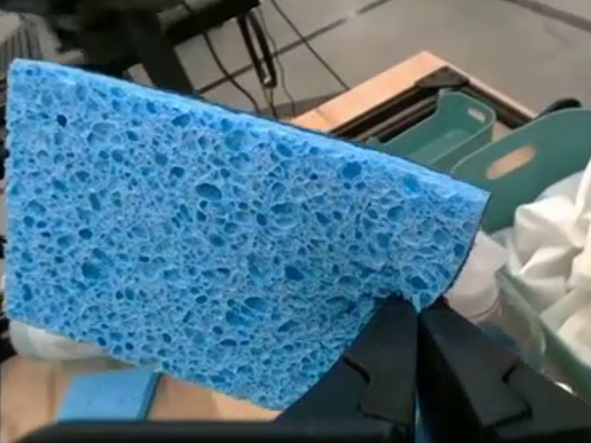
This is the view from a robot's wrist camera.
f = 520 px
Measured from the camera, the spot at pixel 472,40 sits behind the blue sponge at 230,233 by 2357mm.
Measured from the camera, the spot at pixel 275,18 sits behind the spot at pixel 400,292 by 3299mm.
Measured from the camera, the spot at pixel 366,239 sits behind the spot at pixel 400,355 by 30mm.
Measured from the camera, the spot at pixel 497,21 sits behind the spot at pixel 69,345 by 1927mm.
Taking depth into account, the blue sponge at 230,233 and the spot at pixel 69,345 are 555mm apart.
